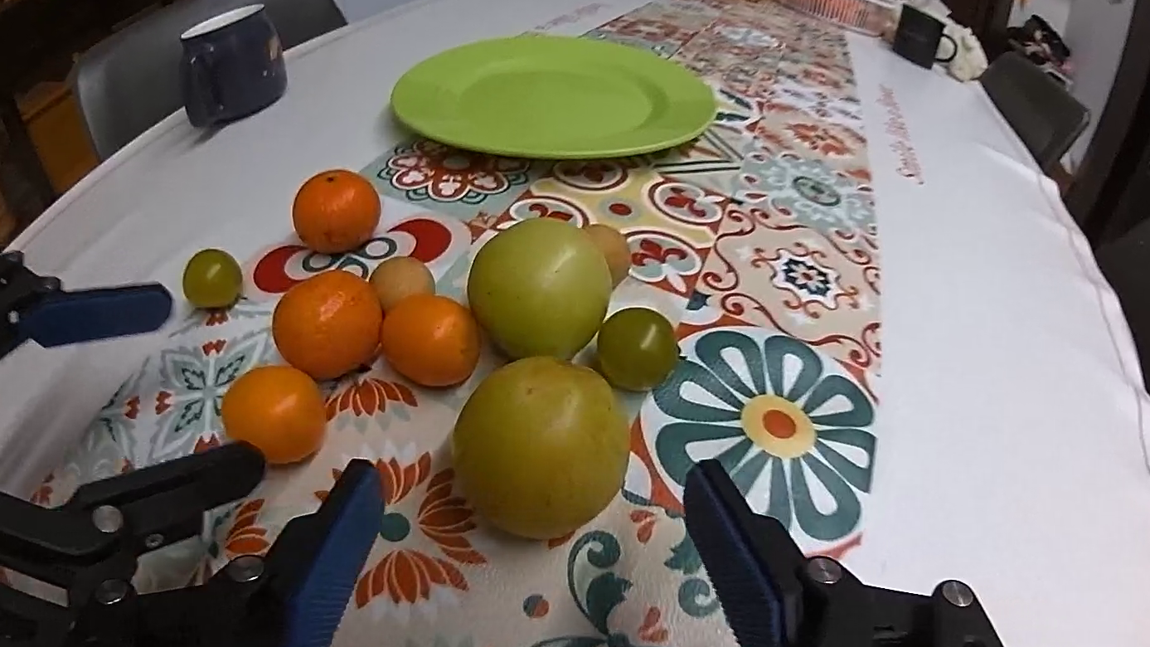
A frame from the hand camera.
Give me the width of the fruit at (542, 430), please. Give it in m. Close to 0.046 meters.
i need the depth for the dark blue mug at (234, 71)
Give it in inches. That's 12.5 inches.
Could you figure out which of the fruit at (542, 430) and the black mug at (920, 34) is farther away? Farther: the black mug
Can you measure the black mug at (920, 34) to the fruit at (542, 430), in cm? It's about 91.9 centimeters.
